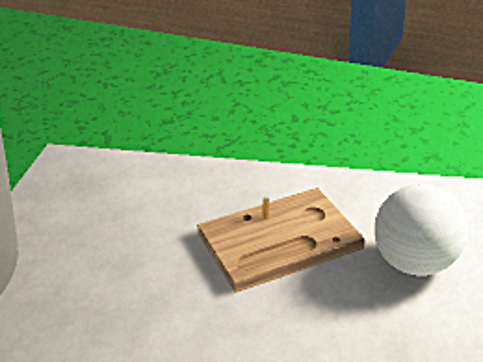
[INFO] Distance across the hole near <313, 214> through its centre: 0.02 m
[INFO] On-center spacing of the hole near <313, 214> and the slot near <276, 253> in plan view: 0.05 m
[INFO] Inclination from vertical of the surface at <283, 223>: 90 degrees
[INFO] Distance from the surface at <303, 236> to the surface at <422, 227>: 0.10 m
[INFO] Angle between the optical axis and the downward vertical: 54 degrees
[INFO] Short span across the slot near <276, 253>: 0.02 m
